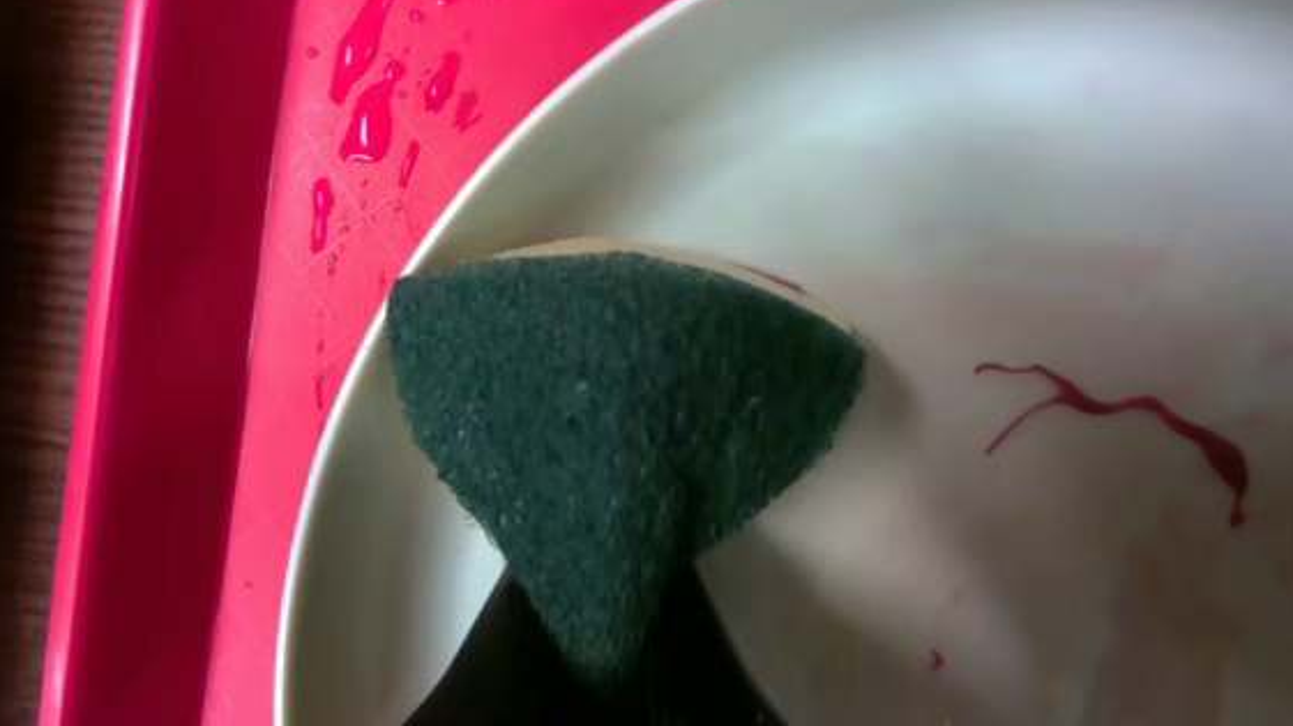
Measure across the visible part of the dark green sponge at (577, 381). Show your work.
Physical size ≈ 4.3 cm
Opposite edges: (451, 267), (740, 527)
Size in pixels = √((740 - 451)² + (527 - 267)²) = 389 px
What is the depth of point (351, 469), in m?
0.087
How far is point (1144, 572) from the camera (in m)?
0.091
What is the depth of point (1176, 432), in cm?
9.0
